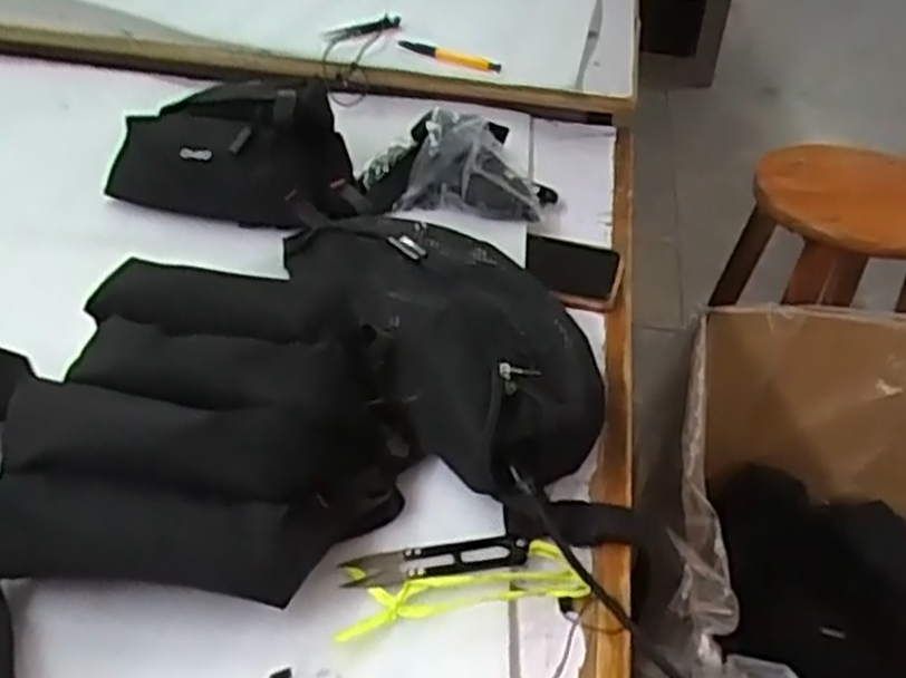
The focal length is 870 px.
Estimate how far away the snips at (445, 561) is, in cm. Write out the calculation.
Opposite edges: (342, 584), (528, 555)
Real size: about 10.3 cm
Apparent size = sqrt((528 - 342)^2 + (584 - 555)^2) = 188 px
Depth = focal length * real size / apparent size = 870 * 10.3 / 188 = 47.7 cm
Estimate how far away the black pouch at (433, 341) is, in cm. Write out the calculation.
Opposite edges: (362, 216), (554, 481)
Real size: about 22.4 cm
Apparent size = sqrt((554 - 362)^2 + (481 - 216)^2) = 327 px
Depth = focal length * real size / apparent size = 870 * 22.4 / 327 = 59.6 cm
